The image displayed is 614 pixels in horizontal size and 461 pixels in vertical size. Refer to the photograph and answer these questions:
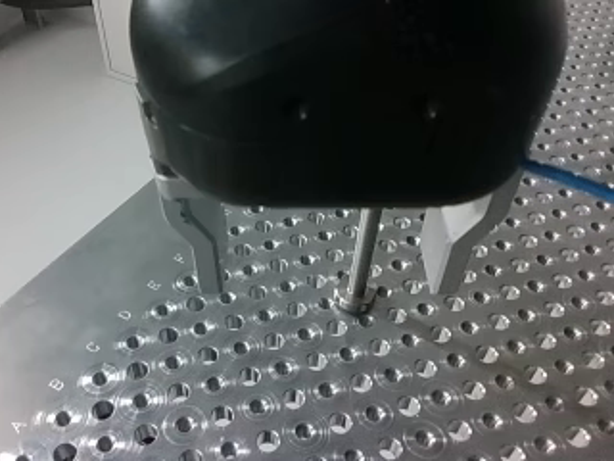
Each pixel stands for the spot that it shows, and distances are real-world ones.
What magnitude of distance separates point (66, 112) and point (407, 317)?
5.148ft

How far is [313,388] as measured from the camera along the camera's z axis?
9.14 inches

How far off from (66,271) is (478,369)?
189 mm

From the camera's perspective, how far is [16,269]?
1183mm

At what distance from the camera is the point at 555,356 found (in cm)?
25.3

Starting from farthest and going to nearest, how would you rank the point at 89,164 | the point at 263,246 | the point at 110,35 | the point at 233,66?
1. the point at 110,35
2. the point at 89,164
3. the point at 263,246
4. the point at 233,66

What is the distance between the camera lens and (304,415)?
0.22 meters

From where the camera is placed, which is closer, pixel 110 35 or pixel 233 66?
pixel 233 66

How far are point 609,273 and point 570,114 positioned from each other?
0.15m

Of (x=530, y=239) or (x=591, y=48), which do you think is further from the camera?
(x=591, y=48)

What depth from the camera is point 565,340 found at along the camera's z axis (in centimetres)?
26.0

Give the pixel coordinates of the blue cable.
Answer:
(599, 193)

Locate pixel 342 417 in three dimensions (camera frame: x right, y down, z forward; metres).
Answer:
(0.014, 0.072, 0.224)

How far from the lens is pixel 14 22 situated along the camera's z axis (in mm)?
1921

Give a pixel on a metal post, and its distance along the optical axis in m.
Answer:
(361,260), 0.249 m

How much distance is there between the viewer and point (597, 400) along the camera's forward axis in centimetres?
23.9

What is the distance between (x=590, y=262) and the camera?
298 millimetres

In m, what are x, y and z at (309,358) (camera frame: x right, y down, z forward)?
(0.001, 0.053, 0.243)

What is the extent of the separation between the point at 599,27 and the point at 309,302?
0.40m
